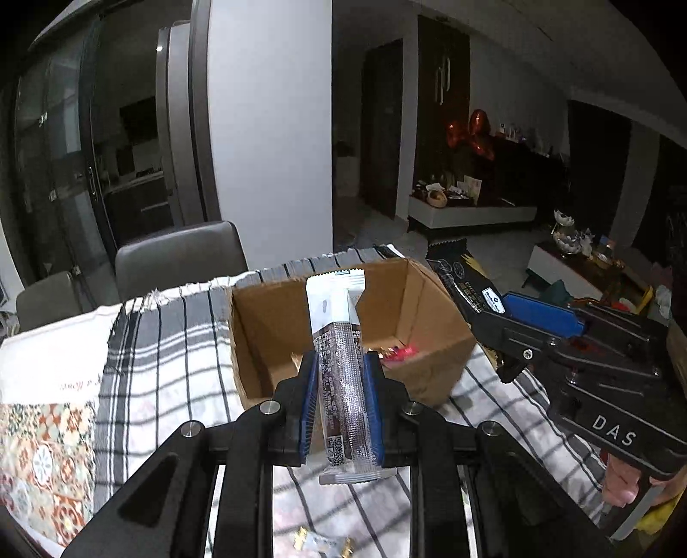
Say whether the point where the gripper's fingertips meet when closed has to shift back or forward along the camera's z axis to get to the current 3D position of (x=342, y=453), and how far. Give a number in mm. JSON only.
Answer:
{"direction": "back", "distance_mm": 33}

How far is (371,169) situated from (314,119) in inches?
83.89

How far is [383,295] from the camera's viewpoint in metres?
0.355

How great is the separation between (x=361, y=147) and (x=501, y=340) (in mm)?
3536

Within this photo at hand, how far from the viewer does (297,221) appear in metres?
1.380

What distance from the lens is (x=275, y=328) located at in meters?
0.322

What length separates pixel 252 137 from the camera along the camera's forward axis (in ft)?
3.393

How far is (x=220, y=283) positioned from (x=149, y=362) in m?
0.248

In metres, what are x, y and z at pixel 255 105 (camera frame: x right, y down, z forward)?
(-0.388, -0.856, 0.944)

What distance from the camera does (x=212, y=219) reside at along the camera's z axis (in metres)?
1.192

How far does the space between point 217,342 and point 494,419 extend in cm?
45.2

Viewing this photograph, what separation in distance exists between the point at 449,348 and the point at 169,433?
1.191 feet

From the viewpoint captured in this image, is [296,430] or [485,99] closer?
[296,430]

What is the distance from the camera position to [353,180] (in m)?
3.330

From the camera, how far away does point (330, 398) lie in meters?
0.110

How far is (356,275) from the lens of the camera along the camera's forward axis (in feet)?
0.464

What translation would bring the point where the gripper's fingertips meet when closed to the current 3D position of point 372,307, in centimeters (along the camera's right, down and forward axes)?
(4.4, -1.3, 23.0)

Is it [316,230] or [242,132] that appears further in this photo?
[316,230]

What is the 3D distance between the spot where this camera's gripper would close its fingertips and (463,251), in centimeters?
10.5

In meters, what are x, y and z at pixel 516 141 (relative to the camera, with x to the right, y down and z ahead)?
(2.088, -1.781, 2.235)

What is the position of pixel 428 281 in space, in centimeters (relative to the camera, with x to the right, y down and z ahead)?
(10.8, -1.2, 31.2)

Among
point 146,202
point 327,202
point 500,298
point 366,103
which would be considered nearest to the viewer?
point 500,298

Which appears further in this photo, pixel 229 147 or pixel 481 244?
pixel 481 244

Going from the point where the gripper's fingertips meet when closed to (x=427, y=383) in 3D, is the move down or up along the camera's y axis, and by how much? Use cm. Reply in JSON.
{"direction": "down", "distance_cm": 5.7}

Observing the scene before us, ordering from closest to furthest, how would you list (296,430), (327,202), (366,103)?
(296,430) → (327,202) → (366,103)

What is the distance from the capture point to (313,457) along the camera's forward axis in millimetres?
266

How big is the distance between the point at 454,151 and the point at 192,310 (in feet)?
8.717
